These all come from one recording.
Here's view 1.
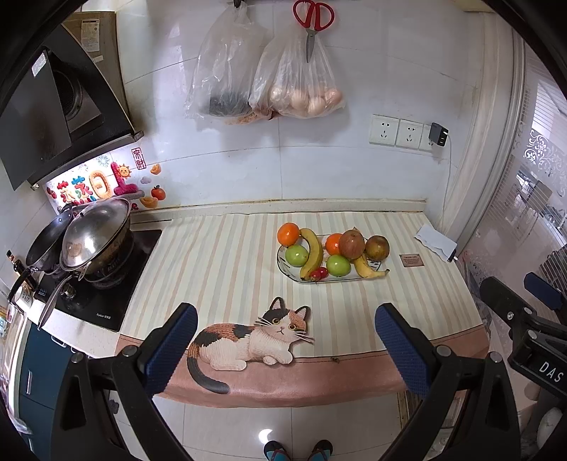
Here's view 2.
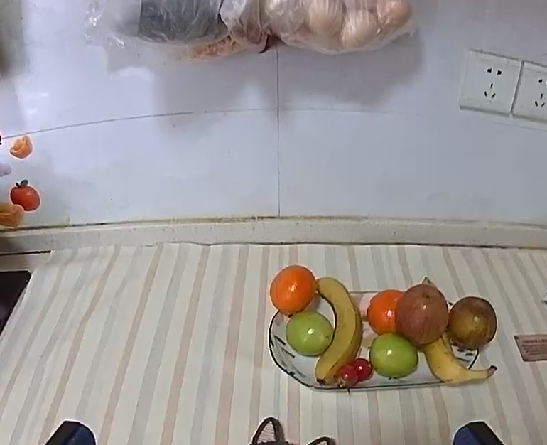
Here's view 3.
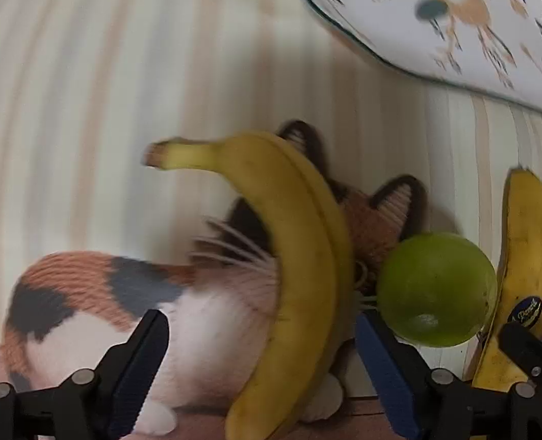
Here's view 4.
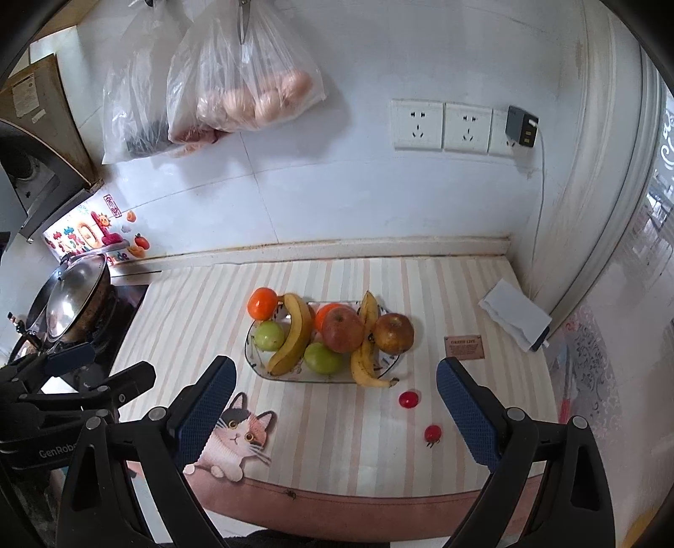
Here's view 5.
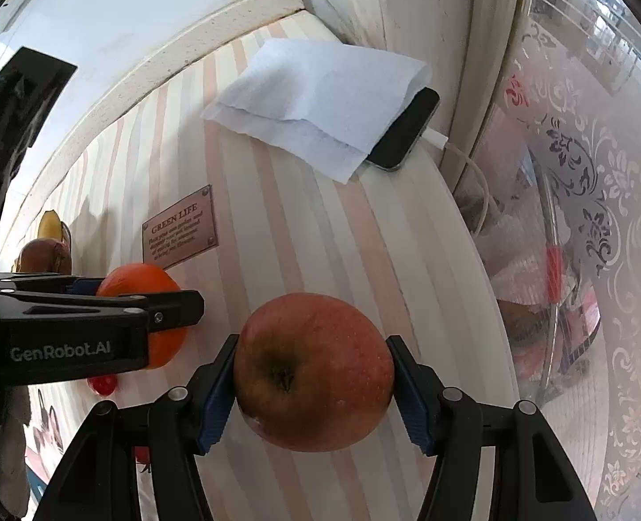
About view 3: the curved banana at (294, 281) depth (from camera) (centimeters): 12.8
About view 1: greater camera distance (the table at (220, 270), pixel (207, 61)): table at (220, 270)
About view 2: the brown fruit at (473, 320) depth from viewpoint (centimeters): 48.1
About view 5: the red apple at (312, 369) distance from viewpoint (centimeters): 7.1
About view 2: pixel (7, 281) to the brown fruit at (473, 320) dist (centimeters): 74.3
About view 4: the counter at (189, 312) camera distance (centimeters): 55.9
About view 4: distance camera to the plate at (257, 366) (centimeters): 42.4
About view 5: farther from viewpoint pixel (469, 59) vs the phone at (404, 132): pixel (469, 59)
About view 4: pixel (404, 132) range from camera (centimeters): 36.9
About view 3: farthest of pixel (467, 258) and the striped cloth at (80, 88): striped cloth at (80, 88)
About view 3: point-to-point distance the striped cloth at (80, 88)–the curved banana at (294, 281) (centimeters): 16.6
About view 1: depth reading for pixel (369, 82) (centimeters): 42.9
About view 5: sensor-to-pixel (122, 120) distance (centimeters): 24.7
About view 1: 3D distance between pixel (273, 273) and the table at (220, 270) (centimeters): 14.6
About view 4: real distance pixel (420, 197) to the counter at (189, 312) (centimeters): 57.7
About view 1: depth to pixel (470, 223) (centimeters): 57.2
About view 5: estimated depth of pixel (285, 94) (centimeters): 15.6
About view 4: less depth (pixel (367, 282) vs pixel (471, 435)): pixel (471, 435)
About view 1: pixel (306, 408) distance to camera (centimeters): 87.5
